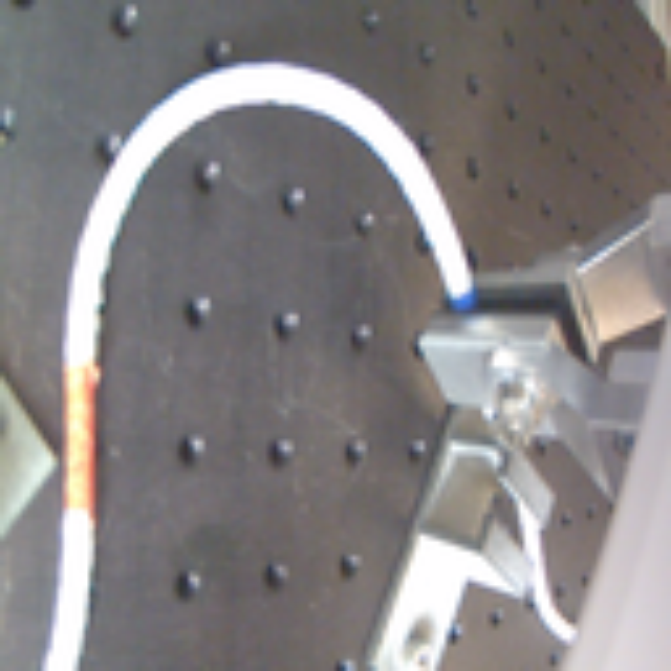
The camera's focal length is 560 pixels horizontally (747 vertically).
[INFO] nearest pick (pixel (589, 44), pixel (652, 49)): Pixel (589, 44).
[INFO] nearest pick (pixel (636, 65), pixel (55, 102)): Pixel (55, 102).
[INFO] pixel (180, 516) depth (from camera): 12.9 cm.
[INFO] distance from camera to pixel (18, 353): 10.8 cm.
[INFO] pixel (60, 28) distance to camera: 11.3 cm.
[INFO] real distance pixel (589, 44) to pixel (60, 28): 26.0 cm.
